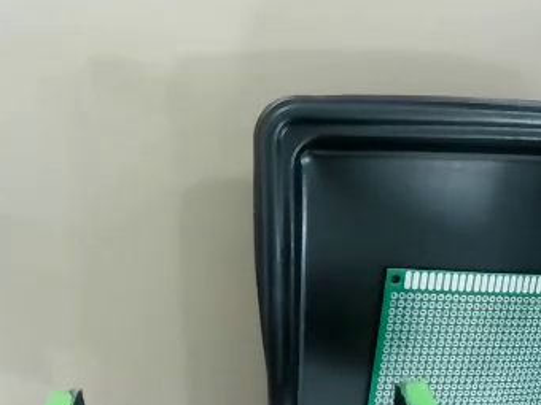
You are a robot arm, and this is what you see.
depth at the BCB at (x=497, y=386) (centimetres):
17.9
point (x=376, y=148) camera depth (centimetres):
16.0
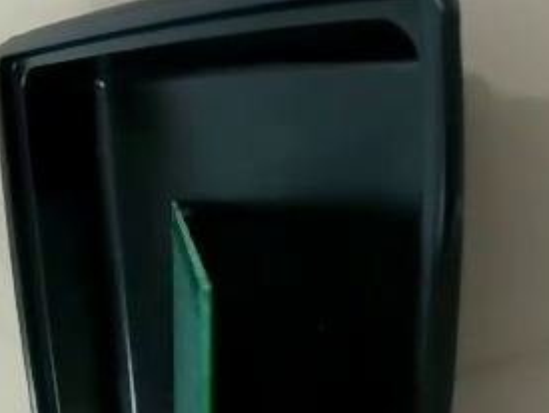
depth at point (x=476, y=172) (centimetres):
14.2
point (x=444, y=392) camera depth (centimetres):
12.5
